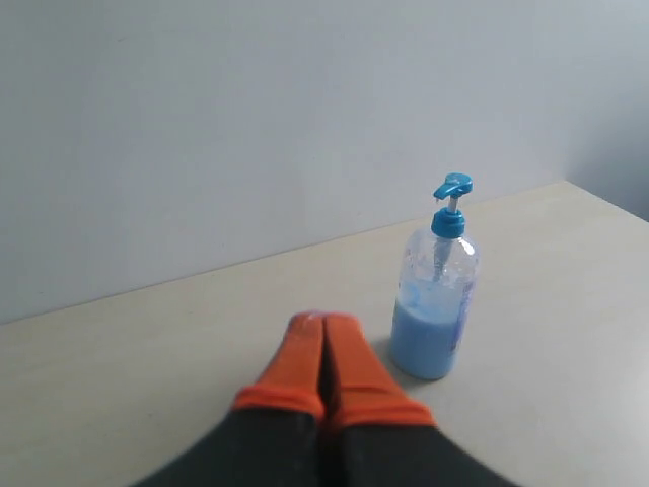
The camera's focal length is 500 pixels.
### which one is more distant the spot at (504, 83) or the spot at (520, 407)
spot at (504, 83)

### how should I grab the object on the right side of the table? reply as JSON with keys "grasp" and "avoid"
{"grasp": "around the middle of the body, kept upright", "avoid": "pressing down on the top or squeezing hard"}

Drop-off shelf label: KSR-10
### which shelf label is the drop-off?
KSR-10

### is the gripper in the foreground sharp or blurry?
It's blurry, while the scene behind it is clearer.

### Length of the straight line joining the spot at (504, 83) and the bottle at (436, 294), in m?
0.500

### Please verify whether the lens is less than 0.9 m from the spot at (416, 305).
yep

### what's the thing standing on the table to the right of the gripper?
It's a clear pump bottle partly filled with blue liquid.

